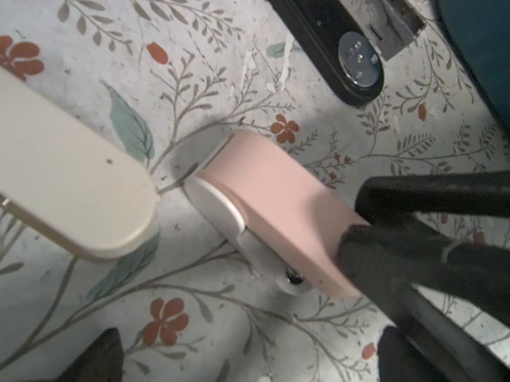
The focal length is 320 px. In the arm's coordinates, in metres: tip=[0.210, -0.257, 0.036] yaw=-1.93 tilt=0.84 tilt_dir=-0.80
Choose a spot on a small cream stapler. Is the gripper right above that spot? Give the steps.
Small cream stapler: at (21, 155)
Where the gripper would land: (216, 331)
Error right in the picture ≈ -0.061 m
Error up in the picture ≈ 0.045 m
Picture right, in the arm's axes = (cos(yaw), sin(yaw)) = (cos(-1.93), sin(-1.93)) = (-0.352, -0.936)
Picture up, in the arm's axes = (-sin(yaw), cos(yaw)) = (0.936, -0.352)
Move = error right × picture right + error up × picture up = -0.061 × (-0.352, -0.936) + 0.045 × (0.936, -0.352) = (0.064, 0.041) m
New position = tip + move = (0.210, -0.257) + (0.064, 0.041) = (0.274, -0.216) m
Distance to move = √(0.064² + 0.041²) = 0.076 m
Lined up (within 0.02 m)? 0.076 ≥ 0.02, so no
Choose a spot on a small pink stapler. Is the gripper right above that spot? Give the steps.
Small pink stapler: at (278, 195)
Where the gripper would land: (216, 331)
Error right in the picture ≈ 0.007 m
Error up in the picture ≈ 0.041 m
Picture right, in the arm's axes = (cos(yaw), sin(yaw)) = (cos(-1.93), sin(-1.93)) = (-0.352, -0.936)
Picture up, in the arm's axes = (-sin(yaw), cos(yaw)) = (0.936, -0.352)
Move = error right × picture right + error up × picture up = 0.007 × (-0.352, -0.936) + 0.041 × (0.936, -0.352) = (0.036, -0.021) m
New position = tip + move = (0.210, -0.257) + (0.036, -0.021) = (0.246, -0.278) m
Distance to move = √(0.036² + (-0.021)²) = 0.042 m
Lined up (within 0.02 m)? 0.042 ≥ 0.02, so no
